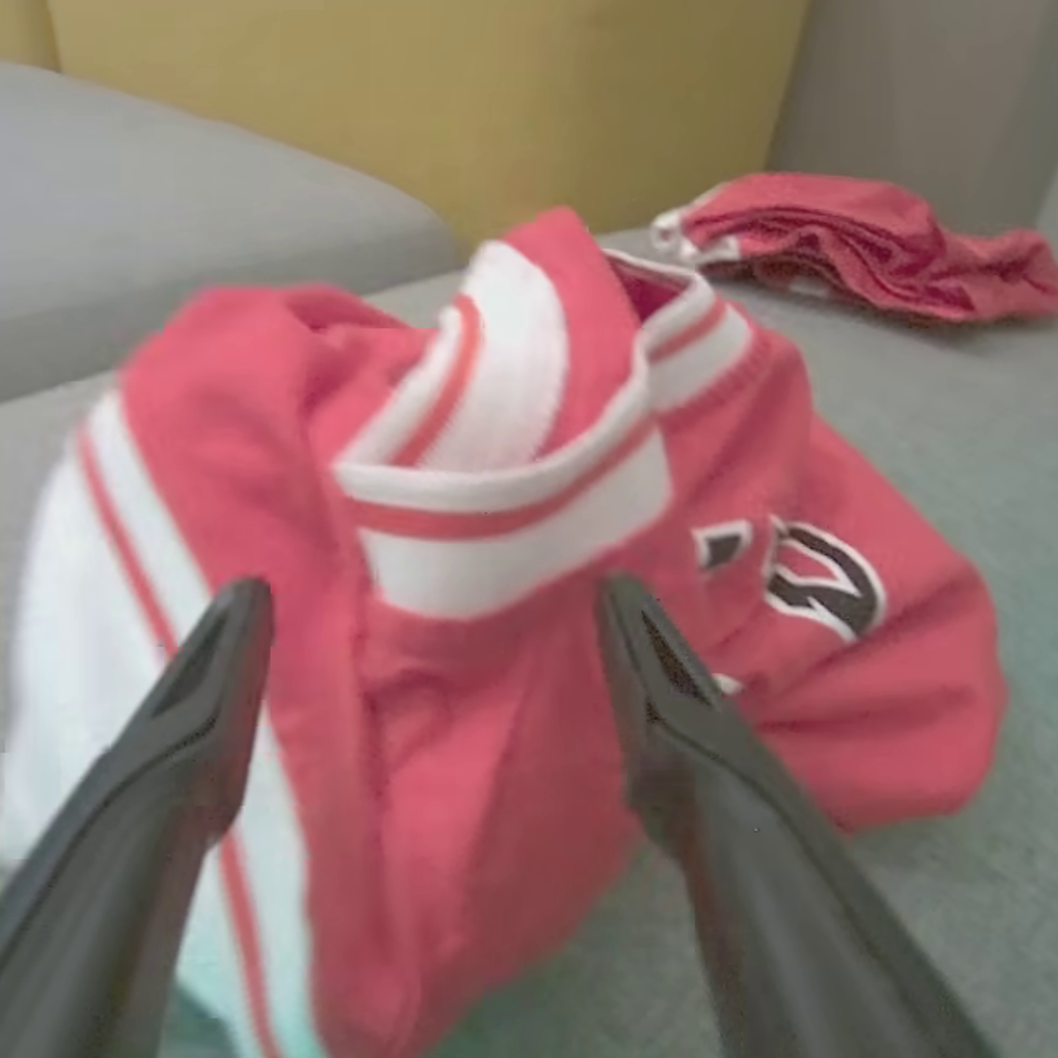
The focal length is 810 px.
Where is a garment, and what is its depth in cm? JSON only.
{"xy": [425, 796], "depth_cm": 9.3}
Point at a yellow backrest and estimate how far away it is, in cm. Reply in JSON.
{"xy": [521, 55], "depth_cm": 61.6}
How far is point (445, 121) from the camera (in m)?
0.690
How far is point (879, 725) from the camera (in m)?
0.140
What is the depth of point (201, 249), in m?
0.533
